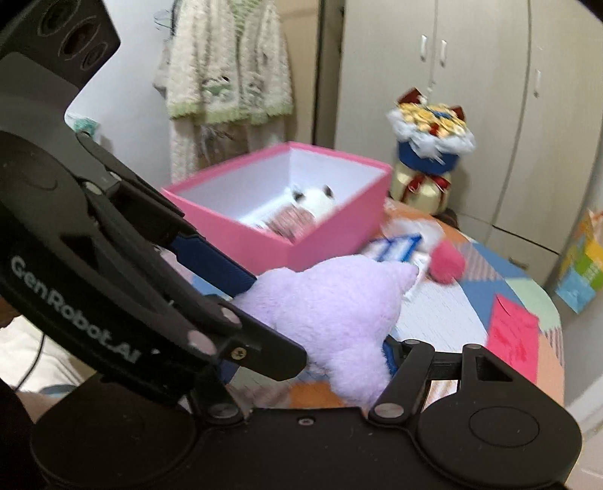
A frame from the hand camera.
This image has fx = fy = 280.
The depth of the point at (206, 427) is 5.1 cm.
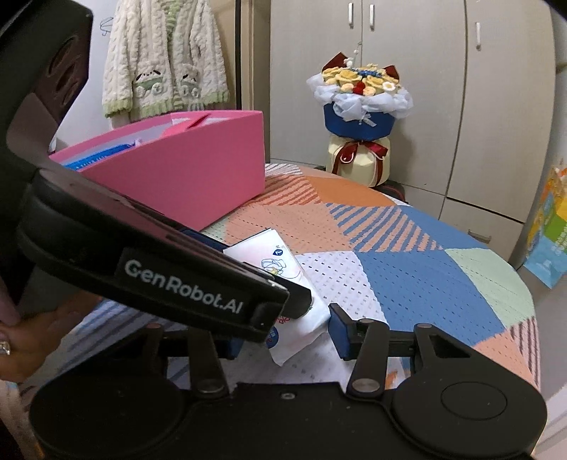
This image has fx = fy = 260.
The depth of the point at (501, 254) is 77.4 cm.
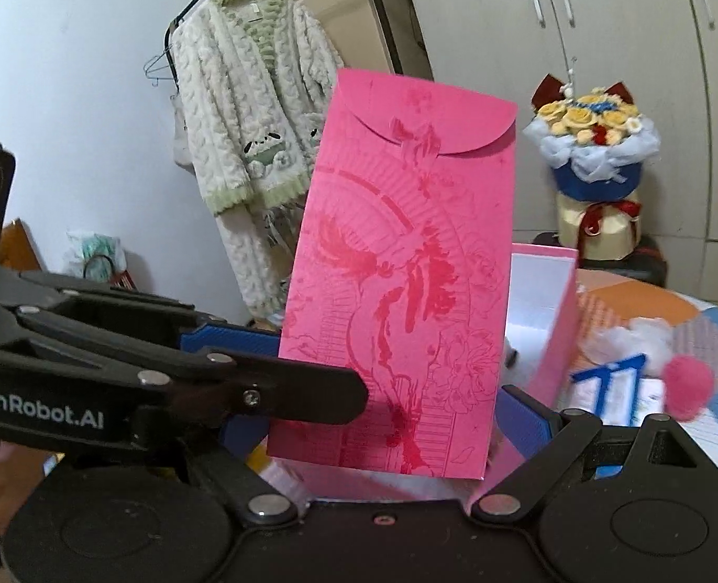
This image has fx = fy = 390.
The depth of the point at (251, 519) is 5.2 cm.
